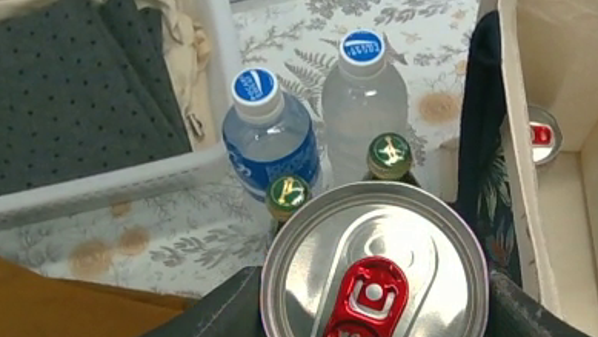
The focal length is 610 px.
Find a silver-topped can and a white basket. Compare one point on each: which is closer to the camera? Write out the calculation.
Silver-topped can: at (375, 283), depth ≈ 13.2 cm
White basket: at (194, 168), depth ≈ 46.7 cm
Comparison: 13.2 < 46.7
Closer to the camera: silver-topped can
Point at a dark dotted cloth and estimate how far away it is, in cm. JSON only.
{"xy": [54, 94], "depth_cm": 54.3}
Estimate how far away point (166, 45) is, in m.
0.586
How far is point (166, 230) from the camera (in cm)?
55.4
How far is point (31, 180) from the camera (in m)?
0.503
